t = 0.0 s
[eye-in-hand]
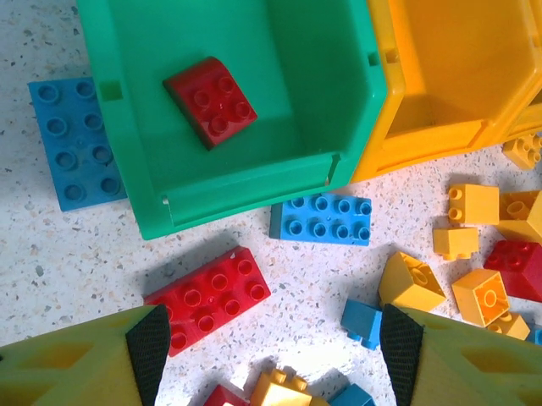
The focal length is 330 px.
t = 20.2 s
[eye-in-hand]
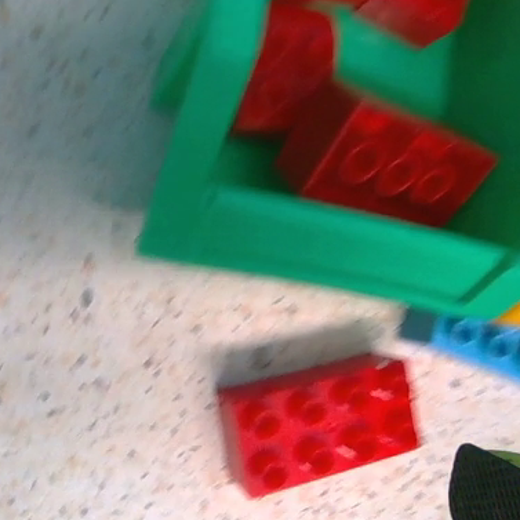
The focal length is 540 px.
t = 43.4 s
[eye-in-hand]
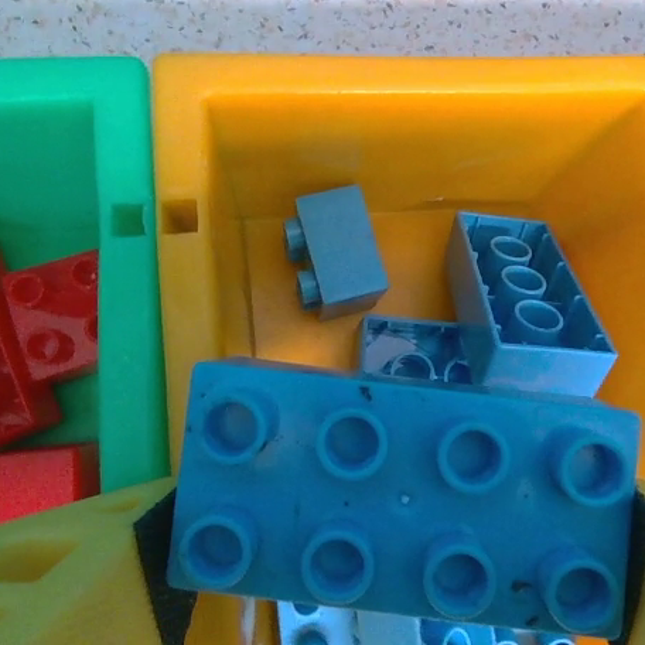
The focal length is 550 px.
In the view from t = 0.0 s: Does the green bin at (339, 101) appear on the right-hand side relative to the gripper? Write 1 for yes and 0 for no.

1

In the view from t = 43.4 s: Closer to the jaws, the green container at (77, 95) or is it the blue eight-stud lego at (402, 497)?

Closest is the blue eight-stud lego.

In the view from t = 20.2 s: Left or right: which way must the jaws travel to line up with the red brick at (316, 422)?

Right, as far as I can tell.

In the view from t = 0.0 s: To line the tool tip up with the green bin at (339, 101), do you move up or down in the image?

It has to go up to point at the green bin at (339, 101).

